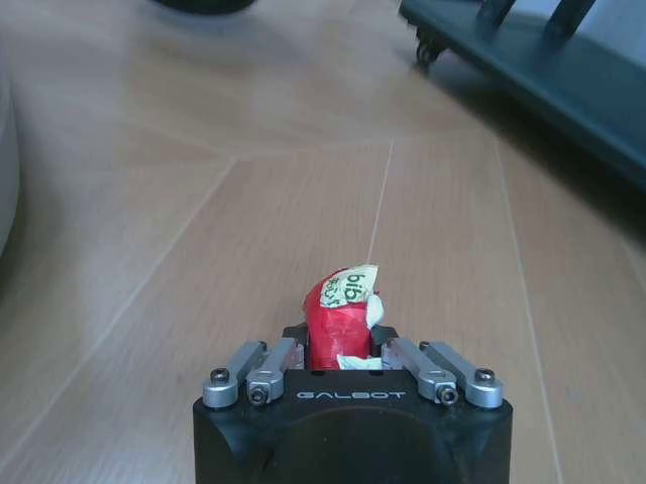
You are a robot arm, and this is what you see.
the depth at point (508, 306)? 32.2 centimeters
the depth at point (603, 278)? 38.0 centimeters
the depth at point (589, 313)? 34.1 centimeters
the depth at point (398, 218)? 36.5 centimeters
the depth at point (292, 134)? 41.8 centimeters
the depth at point (348, 34)? 69.5 centimeters
What's the camera's distance to point (241, 228)? 30.7 centimeters
